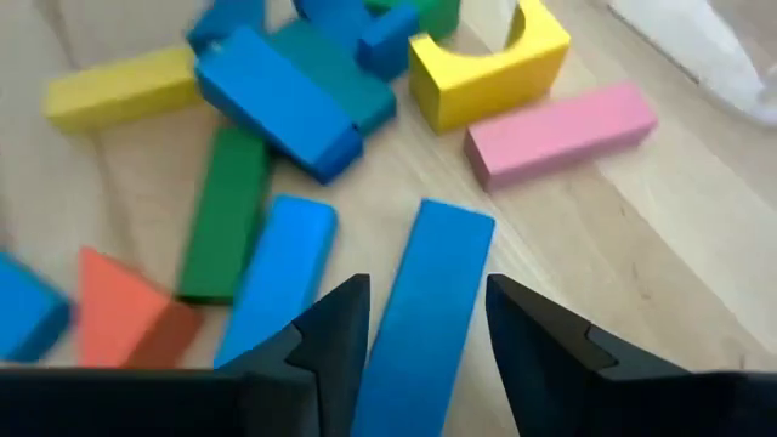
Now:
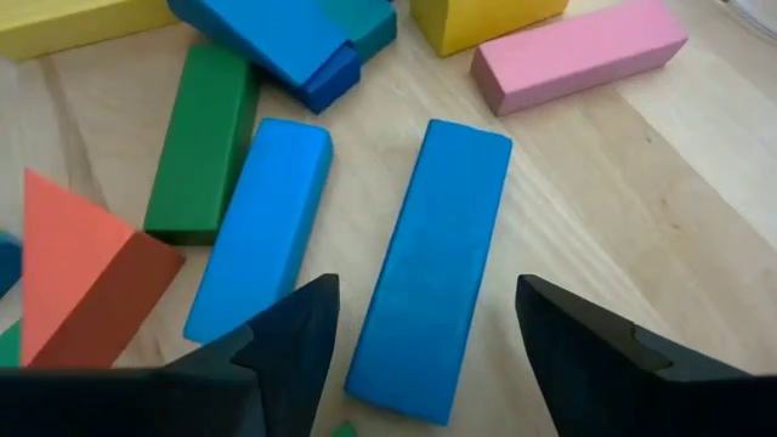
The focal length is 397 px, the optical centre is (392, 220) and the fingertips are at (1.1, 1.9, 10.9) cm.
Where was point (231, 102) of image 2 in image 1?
[250, 180]
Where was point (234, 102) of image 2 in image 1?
[253, 180]
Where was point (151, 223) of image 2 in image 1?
[181, 290]
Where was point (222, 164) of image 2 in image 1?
[242, 237]
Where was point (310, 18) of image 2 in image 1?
[319, 106]
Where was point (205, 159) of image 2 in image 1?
[228, 232]
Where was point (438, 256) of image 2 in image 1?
[426, 323]
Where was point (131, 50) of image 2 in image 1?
[168, 126]
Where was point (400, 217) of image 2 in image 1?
[395, 284]
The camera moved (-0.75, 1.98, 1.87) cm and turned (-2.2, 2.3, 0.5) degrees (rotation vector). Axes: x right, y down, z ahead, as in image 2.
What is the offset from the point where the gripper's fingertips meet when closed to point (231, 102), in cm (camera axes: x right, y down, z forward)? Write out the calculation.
Match in image 1: (250, 180)
Lens distortion: small
Corrected for the turn = (250, 180) rotated by (2.2, -2.3, -0.5) degrees = (231, 165)
Disparity in y = 165 - 102 = 63 px
Pixels from centre = 165 - 220 = -55 px
Depth = (focal length · move down - pixels from centre · move ahead) / disparity = (397 · 1.98 - (-55) · 1.87) / 63 = (786.06 - (-102.85)) / 63 = 888.91 / 63 = 14.1 cm
Right of the camera = (x - centre x) · depth / focal length = (231 - 392) · 14.1 / 397 = -5.7 cm
Down from the camera = (y - centre y) · depth / focal length = (102 - 220) · 14.1 / 397 = -4.2 cm
From the fingertips = (right, down, depth) - fingertips = (-5.7, -4.2, 14.1) - (1.1, 1.9, 10.9) = (-6.8, -6.1, 3.2) cm
Would the fingertips close on that exact spot? no
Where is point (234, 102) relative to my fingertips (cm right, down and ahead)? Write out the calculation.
Match in image 1: (253, 180)
Lens distortion: small
Corrected for the turn = (253, 180) rotated by (2.2, -2.3, -0.5) degrees = (234, 165)
Disparity in y = 165 - 102 = 63 px
Pixels from centre = 165 - 220 = -55 px
Depth = (focal length · move down - pixels from centre · move ahead) / disparity = (397 · 1.98 - (-55) · 1.87) / 63 = (786.06 - (-102.85)) / 63 = 888.91 / 63 = 14.1 cm
Right of the camera = (x - centre x) · depth / focal length = (234 - 392) · 14.1 / 397 = -5.6 cm
Down from the camera = (y - centre y) · depth / focal length = (102 - 220) · 14.1 / 397 = -4.2 cm
From the fingertips = (right, down, depth) - fingertips = (-5.6, -4.2, 14.1) - (1.1, 1.9, 10.9) = (-6.7, -6.1, 3.2) cm
Would the fingertips close on that exact spot? no
